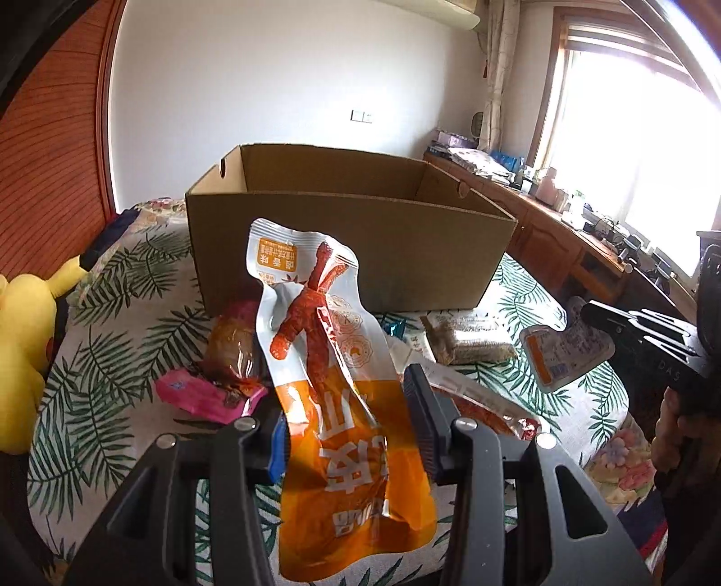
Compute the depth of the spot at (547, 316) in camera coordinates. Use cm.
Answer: That's 34.2cm.
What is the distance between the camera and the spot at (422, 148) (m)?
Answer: Around 2.028m.
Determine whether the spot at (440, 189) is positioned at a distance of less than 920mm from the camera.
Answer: Yes.
